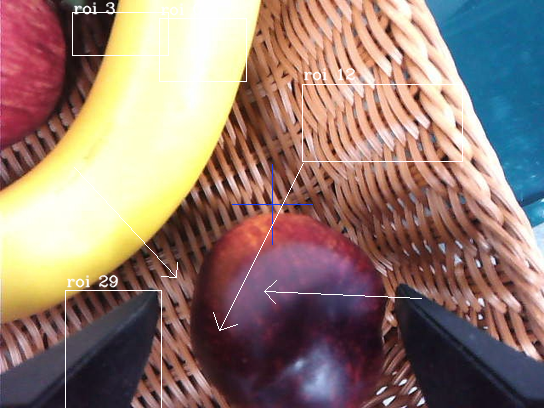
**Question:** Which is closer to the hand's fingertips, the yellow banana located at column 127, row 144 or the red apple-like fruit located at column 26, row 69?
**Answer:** the yellow banana

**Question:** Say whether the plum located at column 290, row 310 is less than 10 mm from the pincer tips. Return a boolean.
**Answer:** false

